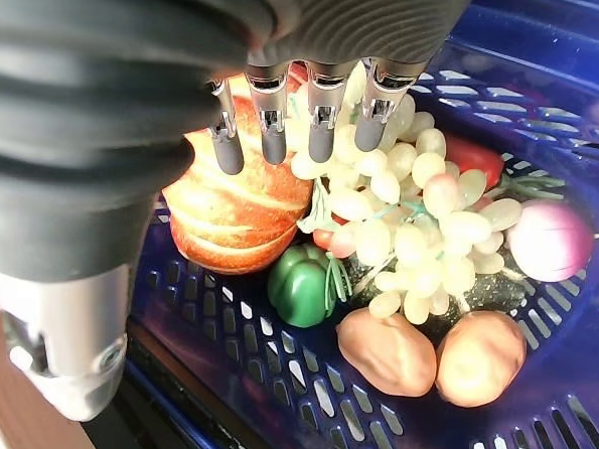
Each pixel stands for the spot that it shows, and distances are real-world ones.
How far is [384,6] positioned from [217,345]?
266mm

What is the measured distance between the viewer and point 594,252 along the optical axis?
25.6cm

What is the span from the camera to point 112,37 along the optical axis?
1.50 inches

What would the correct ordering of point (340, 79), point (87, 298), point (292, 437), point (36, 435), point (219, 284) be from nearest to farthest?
point (87, 298), point (340, 79), point (36, 435), point (292, 437), point (219, 284)

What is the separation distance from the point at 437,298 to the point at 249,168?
0.198m

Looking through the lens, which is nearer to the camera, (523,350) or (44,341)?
(44,341)

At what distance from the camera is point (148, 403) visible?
215 mm

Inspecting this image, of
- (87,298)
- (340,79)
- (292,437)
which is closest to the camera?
(87,298)

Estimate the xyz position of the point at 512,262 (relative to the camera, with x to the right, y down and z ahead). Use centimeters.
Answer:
(18.8, 3.3, 28.4)

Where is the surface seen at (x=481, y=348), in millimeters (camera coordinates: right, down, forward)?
(153, 105, 268)

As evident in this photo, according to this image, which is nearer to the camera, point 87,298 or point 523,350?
point 87,298

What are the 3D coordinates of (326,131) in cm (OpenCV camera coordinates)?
(1.3, -4.5, 15.5)

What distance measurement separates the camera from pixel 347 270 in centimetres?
30.7

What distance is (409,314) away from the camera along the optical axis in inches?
10.95

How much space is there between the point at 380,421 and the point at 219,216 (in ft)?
0.694

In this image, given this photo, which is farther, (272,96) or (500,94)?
(500,94)

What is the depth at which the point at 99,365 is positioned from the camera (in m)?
0.067

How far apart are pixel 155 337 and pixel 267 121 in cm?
19.5

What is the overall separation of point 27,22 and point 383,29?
6.6cm

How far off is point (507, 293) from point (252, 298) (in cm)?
23.9

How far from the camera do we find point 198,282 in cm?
31.3

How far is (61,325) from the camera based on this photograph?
0.059 metres

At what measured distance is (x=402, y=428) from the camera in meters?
0.261
